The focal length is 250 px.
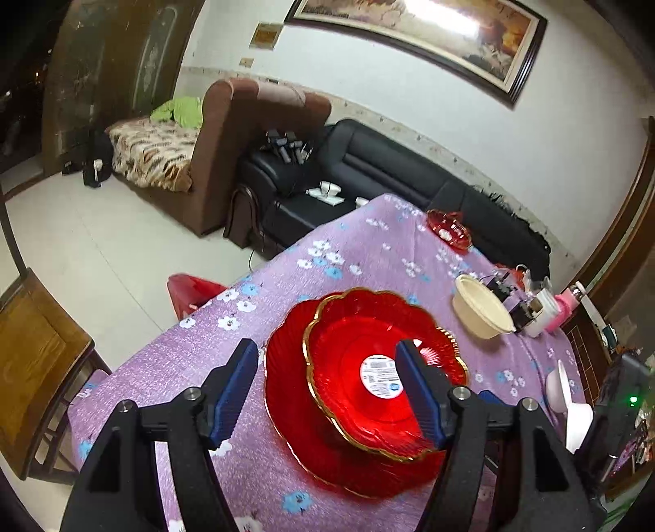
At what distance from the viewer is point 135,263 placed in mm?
1063

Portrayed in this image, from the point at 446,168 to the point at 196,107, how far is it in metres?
2.159

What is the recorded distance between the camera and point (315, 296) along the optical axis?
30.0 cm

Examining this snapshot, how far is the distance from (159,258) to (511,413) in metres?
1.478

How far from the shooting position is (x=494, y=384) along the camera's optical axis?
31.3cm

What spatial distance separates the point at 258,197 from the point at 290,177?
0.631ft

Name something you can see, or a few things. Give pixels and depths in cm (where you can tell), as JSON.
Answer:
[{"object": "wooden chair", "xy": [37, 360]}, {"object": "larger red gold-rimmed plate", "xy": [295, 434], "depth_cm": 14.2}, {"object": "cream plastic bowl", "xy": [481, 307]}]

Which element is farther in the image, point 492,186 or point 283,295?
point 492,186

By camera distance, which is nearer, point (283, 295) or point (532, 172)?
point (283, 295)

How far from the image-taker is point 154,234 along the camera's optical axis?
124.4cm

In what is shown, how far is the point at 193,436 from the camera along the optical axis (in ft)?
0.176

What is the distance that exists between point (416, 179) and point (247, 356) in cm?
155.8

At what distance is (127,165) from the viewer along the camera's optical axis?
4.278 ft

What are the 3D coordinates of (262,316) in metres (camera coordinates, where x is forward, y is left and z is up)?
(0.250, 0.067, -0.042)

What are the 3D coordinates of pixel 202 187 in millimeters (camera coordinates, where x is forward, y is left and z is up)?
(1151, 657, 463)

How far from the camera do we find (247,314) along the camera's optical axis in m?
0.244

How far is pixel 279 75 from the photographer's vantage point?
5.272 ft

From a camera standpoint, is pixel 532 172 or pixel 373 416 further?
pixel 532 172
